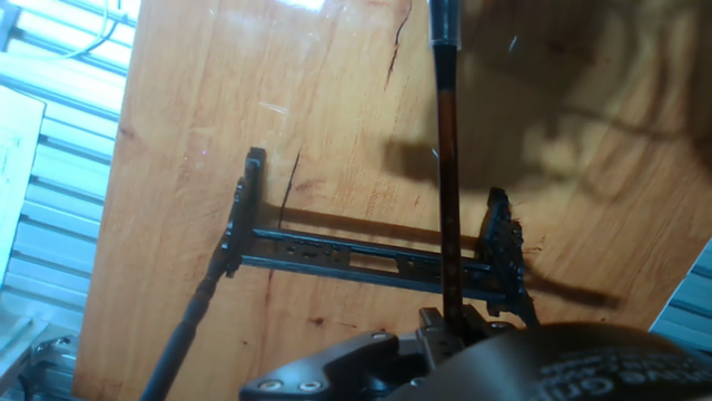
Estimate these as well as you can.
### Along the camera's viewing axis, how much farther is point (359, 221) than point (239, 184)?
100 millimetres

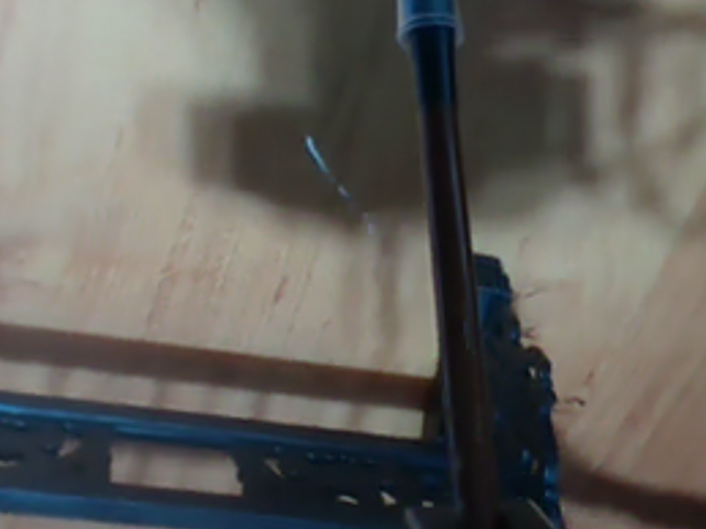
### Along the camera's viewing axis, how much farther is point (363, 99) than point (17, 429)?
72 millimetres

